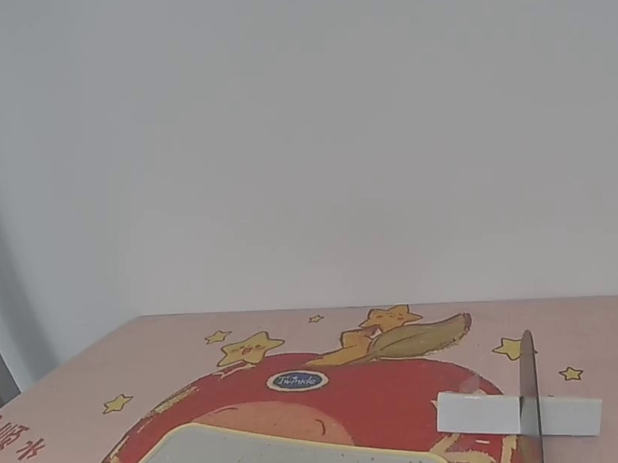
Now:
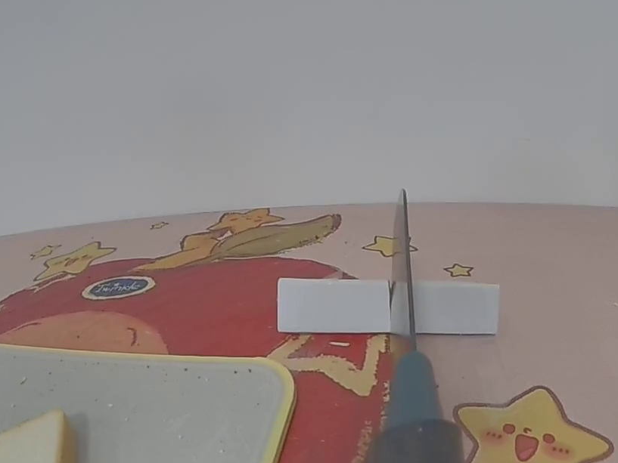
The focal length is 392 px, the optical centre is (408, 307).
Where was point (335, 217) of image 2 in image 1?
[465, 316]
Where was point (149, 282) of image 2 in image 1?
[322, 378]
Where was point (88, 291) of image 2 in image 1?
[271, 382]
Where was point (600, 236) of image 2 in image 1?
out of view
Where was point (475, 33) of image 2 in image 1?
[576, 152]
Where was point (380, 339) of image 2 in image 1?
[512, 439]
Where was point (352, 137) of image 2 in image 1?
[476, 247]
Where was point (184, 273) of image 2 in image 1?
[351, 370]
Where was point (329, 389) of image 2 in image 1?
out of view
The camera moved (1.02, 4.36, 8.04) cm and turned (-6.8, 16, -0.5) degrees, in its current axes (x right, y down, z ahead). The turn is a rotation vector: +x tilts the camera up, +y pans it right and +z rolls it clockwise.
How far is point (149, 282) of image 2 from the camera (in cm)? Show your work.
Match in image 1: (322, 378)
Lens distortion: too large to triangulate
Estimated depth ≈ 26.1 cm
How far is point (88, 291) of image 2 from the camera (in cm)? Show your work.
Match in image 1: (271, 382)
Lens distortion: too large to triangulate
Estimated depth ≈ 25.1 cm
